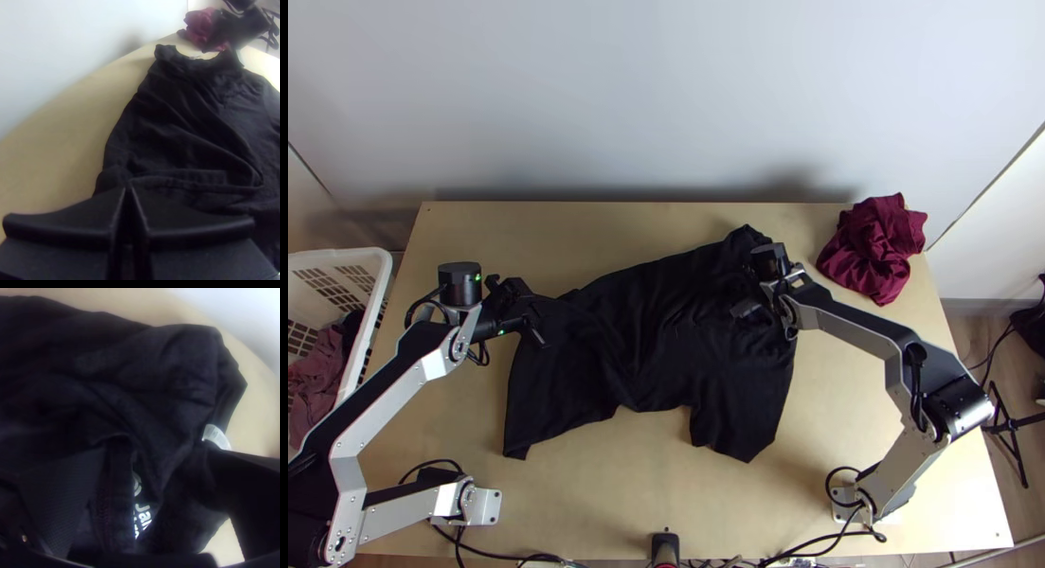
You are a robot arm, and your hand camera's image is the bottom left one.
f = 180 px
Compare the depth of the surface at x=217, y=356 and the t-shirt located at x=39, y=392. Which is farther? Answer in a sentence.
The surface at x=217, y=356 is the more distant one.

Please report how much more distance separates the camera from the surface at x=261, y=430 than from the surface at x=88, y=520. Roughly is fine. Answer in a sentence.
The surface at x=261, y=430 is 9 cm farther back.

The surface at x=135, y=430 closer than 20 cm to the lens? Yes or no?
Yes.

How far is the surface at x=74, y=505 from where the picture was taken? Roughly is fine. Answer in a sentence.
The depth is 7 cm.

